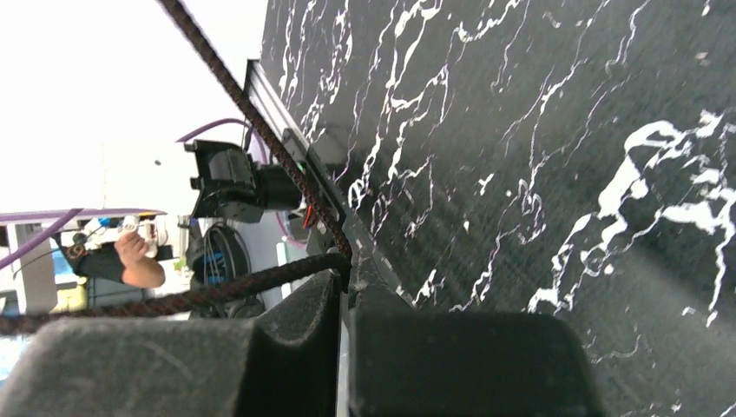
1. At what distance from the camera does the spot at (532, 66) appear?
22.0 centimeters
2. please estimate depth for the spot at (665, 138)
16.9 centimeters
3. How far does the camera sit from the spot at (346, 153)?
41.1 centimeters
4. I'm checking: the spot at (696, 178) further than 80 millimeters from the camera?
yes
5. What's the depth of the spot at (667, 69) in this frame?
16.6 centimeters
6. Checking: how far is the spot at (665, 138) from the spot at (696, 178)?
2.2 centimeters
